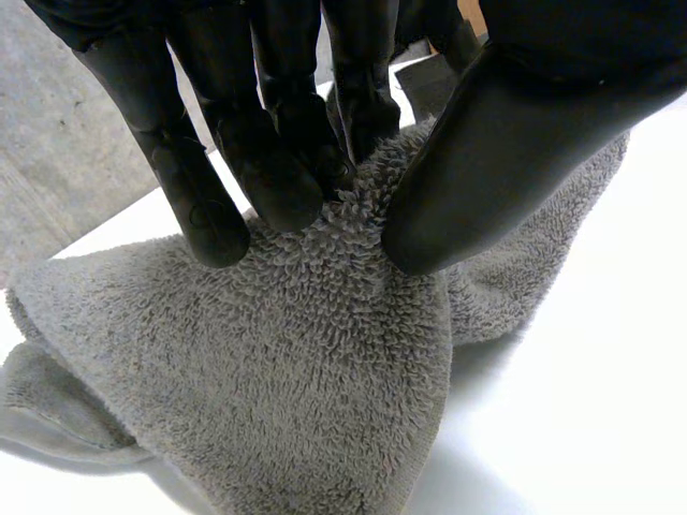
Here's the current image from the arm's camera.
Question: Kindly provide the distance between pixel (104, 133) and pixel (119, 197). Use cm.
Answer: I get 10.3 centimetres.

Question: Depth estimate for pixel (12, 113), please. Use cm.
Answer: Maybe 57.8 centimetres.

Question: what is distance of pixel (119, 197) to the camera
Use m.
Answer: That's 0.695 metres.

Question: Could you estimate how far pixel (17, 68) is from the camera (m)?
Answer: It's about 0.579 metres away.

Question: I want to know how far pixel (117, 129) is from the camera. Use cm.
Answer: Close to 68.3 centimetres.

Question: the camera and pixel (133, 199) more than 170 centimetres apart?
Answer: no

